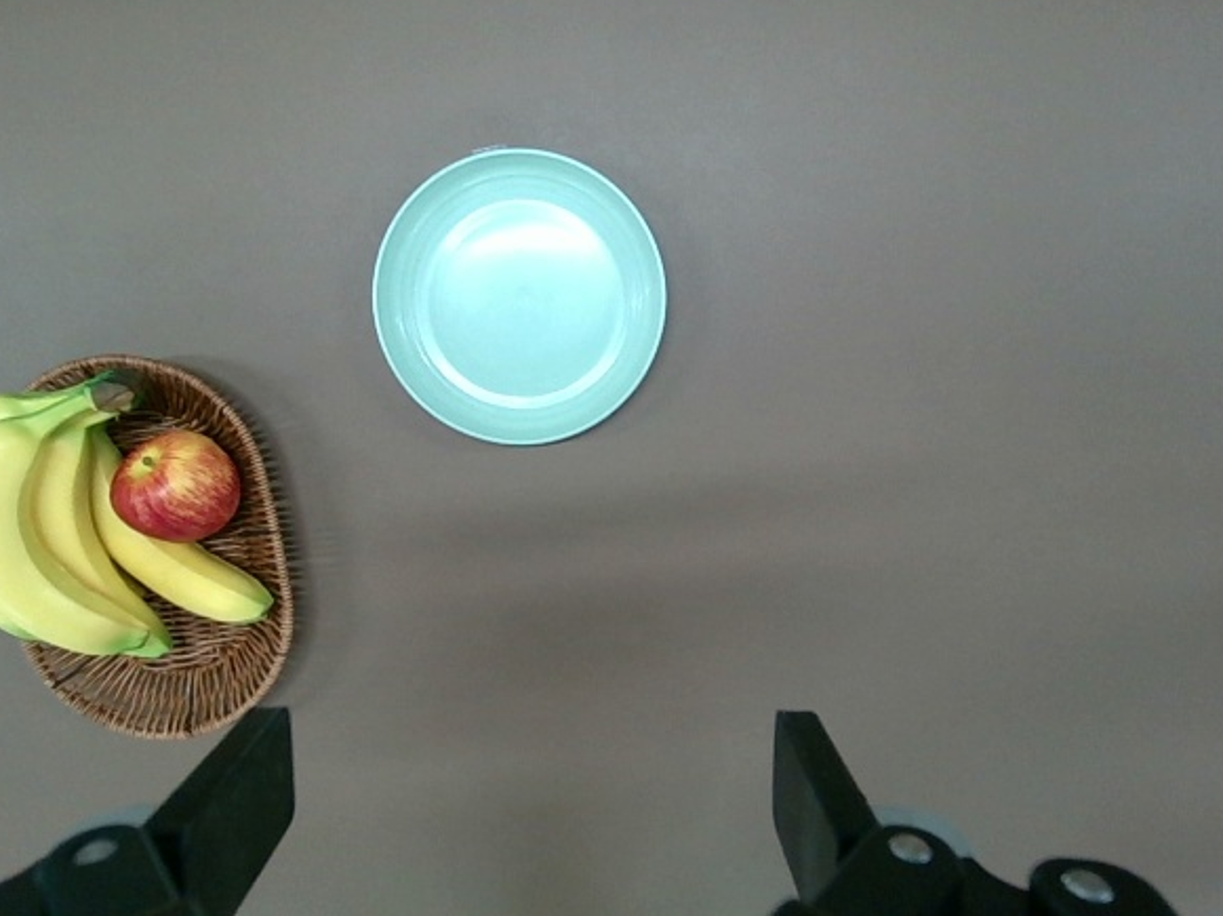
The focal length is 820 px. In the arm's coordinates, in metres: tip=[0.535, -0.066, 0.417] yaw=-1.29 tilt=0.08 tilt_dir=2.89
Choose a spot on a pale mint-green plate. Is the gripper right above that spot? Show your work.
Pale mint-green plate: pixel (518, 268)
Spot straight below the gripper: (596, 419)
Gap right in the picture ≈ -0.052 m
Gap up in the picture ≈ 0.104 m
Picture right, in the arm's axes = (cos(yaw), sin(yaw)) = (cos(-1.29), sin(-1.29)) = (0.277, -0.961)
Picture up, in the arm's axes = (-sin(yaw), cos(yaw)) = (0.961, 0.277)
Move = gap right * picture right + gap up * picture up = -0.052 * (0.277, -0.961) + 0.104 * (0.961, 0.277) = (0.086, 0.079) m
Target = tip + move = (0.535, -0.066) + (0.086, 0.079) = (0.621, 0.013) m
Length of the move = sqrt(0.086^2 + 0.079^2) = 0.117 m
Lined up (within 0.02 m)? 0.117 >= 0.02, so no
